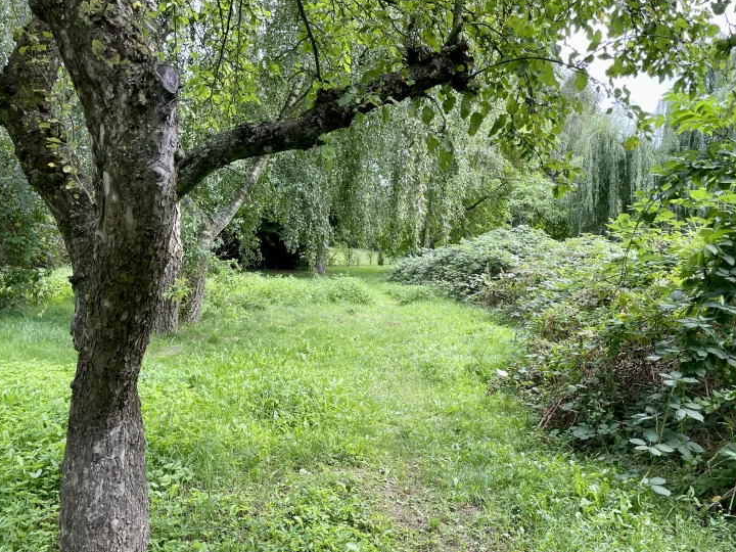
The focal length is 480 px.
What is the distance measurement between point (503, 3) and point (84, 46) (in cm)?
199

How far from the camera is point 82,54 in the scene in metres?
1.45

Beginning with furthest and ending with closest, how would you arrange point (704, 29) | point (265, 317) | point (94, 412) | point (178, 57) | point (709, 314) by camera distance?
point (265, 317) > point (178, 57) > point (709, 314) > point (704, 29) > point (94, 412)

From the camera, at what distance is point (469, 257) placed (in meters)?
12.9

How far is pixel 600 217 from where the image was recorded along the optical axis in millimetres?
16322

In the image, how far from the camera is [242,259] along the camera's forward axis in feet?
35.7

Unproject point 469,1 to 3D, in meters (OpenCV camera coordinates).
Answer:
(0.56, -1.52, 2.70)

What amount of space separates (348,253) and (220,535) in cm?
2137

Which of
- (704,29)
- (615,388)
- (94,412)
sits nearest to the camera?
(94,412)

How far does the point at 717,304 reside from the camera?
10.4ft

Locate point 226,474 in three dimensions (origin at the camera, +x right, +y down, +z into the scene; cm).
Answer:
(-94, 132, 311)

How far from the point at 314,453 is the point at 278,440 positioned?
300 millimetres

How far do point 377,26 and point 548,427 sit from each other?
3.44m

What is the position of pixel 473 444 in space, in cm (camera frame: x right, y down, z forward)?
(84, 134, 379)

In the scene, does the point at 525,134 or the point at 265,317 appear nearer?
the point at 525,134

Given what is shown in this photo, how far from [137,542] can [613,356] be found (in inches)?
146

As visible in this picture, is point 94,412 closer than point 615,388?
Yes

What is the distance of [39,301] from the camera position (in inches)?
330

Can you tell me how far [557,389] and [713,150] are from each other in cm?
228

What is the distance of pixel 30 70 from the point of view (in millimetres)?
2151

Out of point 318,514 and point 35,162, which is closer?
point 35,162

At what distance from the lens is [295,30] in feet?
23.6

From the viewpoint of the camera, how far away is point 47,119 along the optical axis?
2082 mm
